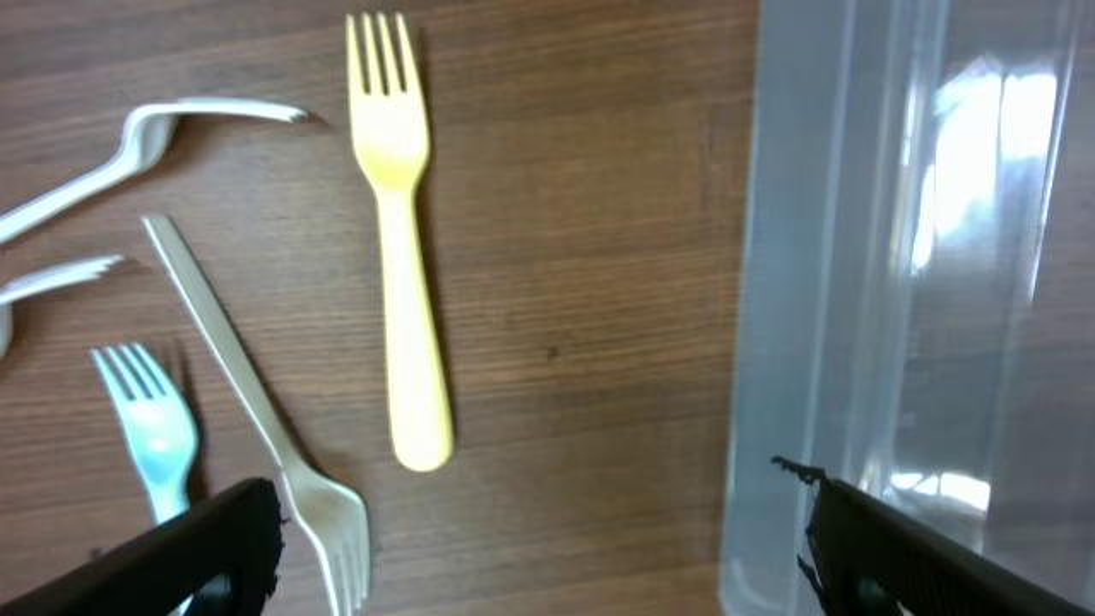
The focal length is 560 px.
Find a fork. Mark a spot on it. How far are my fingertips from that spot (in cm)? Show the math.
Where the fingertips would meet: at (543, 505), depth ≈ 9.5 cm
Fork: at (149, 404), depth ≈ 20.8 cm
Ahead = object depth - fingertip depth = 20.8 - 9.5 = 11.3 cm
Right of the fingertips ≈ -15.0 cm
Down from the fingertips ≈ 0.2 cm
Total distance = sqrt(ahead^2 + right^2 + down^2) = sqrt(11.3^2 + (-15.0)^2 + 0.2^2) = 18.8 cm
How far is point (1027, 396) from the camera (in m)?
0.224
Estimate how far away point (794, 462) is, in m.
0.224
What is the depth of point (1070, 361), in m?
0.222
